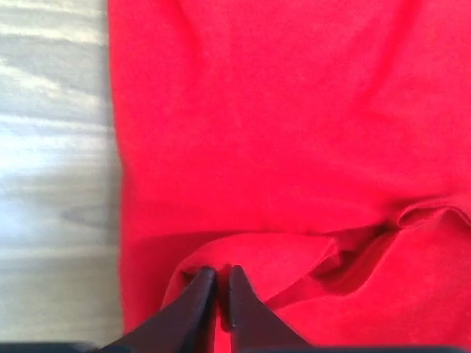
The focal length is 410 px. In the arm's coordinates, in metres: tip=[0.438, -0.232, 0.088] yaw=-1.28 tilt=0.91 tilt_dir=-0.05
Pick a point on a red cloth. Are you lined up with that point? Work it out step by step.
Red cloth: at (304, 107)
Where the gripper would land if lowered straight down: (182, 258)
Offset right in the picture ≈ 0.068 m
Offset up in the picture ≈ 0.079 m
Picture right, in the arm's axes = (cos(yaw), sin(yaw)) = (cos(-1.28), sin(-1.28)) = (0.287, -0.958)
Picture up, in the arm's axes = (-sin(yaw), cos(yaw)) = (0.958, 0.287)
Move = offset right × picture right + offset up × picture up = 0.068 × (0.287, -0.958) + 0.079 × (0.958, 0.287) = (0.095, -0.042) m
New position = tip + move = (0.438, -0.232) + (0.095, -0.042) = (0.533, -0.274) m
Length of the move = √(0.095² + (-0.042)²) = 0.104 m
Lined up (within 0.02 m)? 0.104 ≥ 0.02, so no
